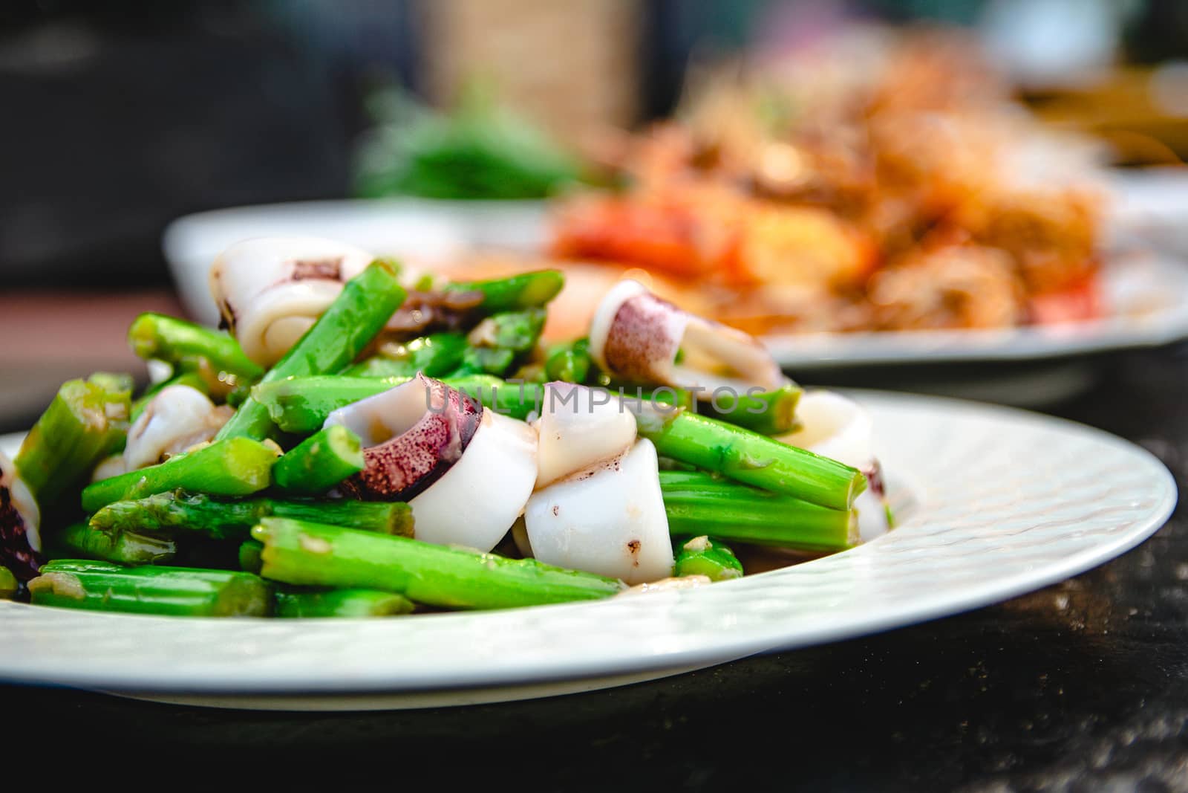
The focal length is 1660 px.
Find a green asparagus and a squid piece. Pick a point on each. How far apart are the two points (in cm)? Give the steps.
Green asparagus: pixel (416, 567), depth ~ 23.9 cm
Squid piece: pixel (443, 460), depth ~ 25.0 cm
Offset across the image ~ 1.5 cm
Depth offset = 25.0 - 23.9 = 1.1 cm
Straight-line distance = sqrt(offset across the image**2 + depth offset**2) = sqrt(1.5**2 + 1.1**2) = 1.9 cm
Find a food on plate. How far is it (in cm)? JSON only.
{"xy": [855, 196], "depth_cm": 60.6}
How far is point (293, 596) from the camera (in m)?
0.241
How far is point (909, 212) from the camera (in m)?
0.595
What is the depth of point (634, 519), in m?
0.254
